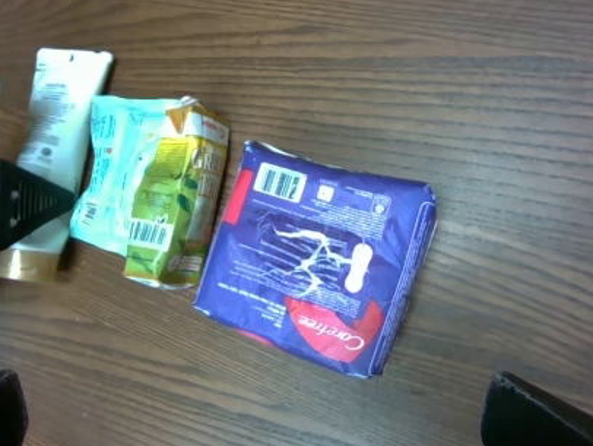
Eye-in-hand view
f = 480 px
* **end-effector offset to the tube seen at [72, 70] (centimetres; count right and up and forward as positive):** (-16.2, 2.0, 36.6)
* **the green packet seen at [146, 205] lateral side relative to the gripper:** left
* **forward end effector travel left to the purple packet seen at [319, 249] (centimetres):** 18.4
* **remaining end effector advance to the green packet seen at [146, 205] (centimetres):** 24.6
* **side shift to align with the purple packet seen at [319, 249] (centimetres; use signs: + is right):** 4.0
